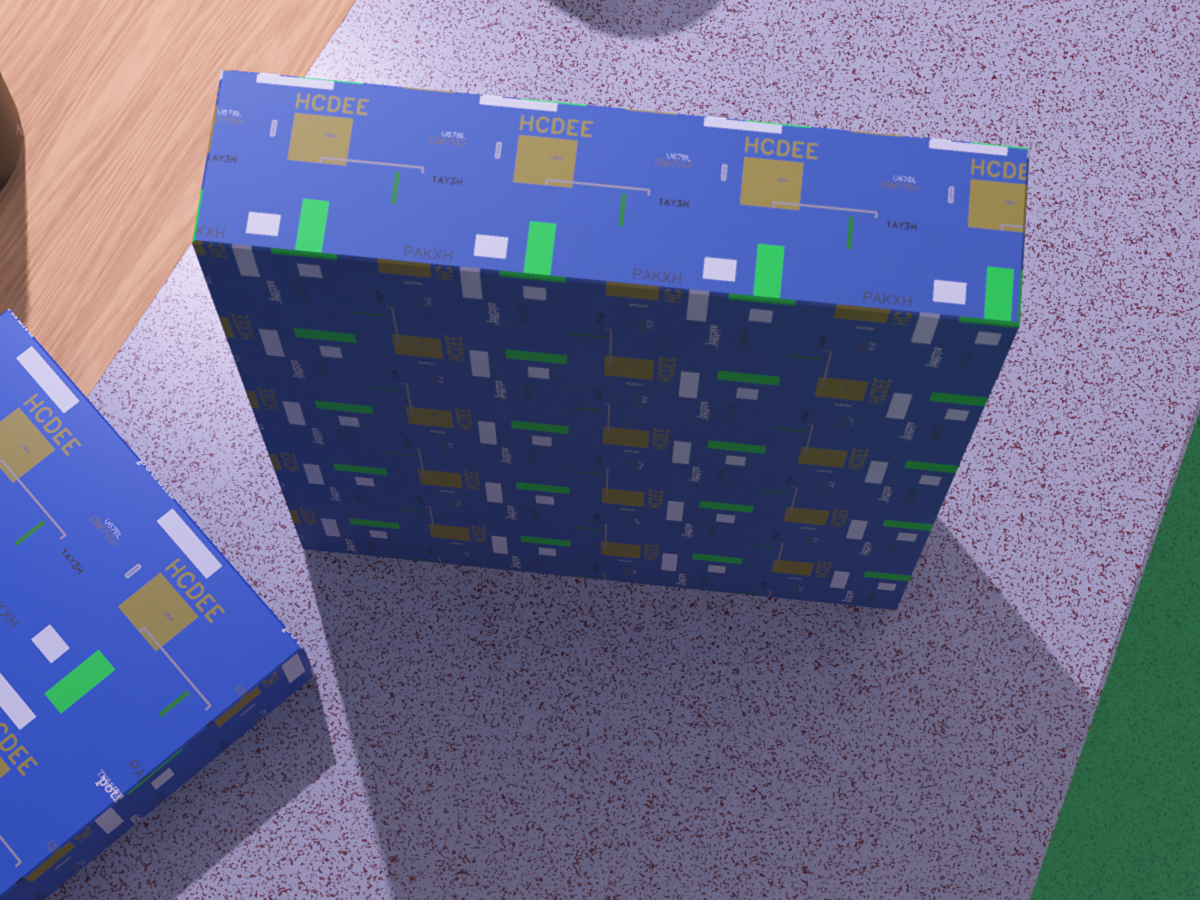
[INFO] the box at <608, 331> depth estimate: 71.2 centimetres.
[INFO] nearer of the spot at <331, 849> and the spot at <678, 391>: The spot at <678, 391>.
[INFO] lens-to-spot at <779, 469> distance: 80.8 centimetres.
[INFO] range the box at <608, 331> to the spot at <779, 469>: 11.7 centimetres.
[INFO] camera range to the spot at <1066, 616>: 94.7 centimetres.
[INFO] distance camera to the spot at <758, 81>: 101.6 centimetres.
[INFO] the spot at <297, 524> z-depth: 92.3 centimetres.
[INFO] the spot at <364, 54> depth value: 101.9 centimetres.
